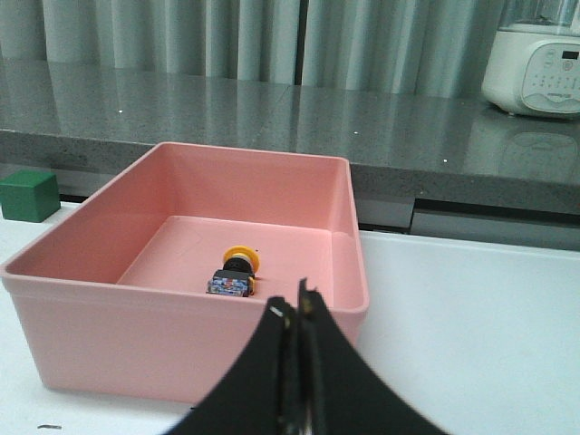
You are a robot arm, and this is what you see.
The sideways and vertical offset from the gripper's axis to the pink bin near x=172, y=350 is 8.1 centimetres left and 12.5 centimetres down.
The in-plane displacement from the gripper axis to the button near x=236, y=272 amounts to 5.4 centimetres left and 13.8 centimetres down.
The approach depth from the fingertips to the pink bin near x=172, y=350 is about 15.0 centimetres.
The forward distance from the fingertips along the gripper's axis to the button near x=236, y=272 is 28.1 centimetres.
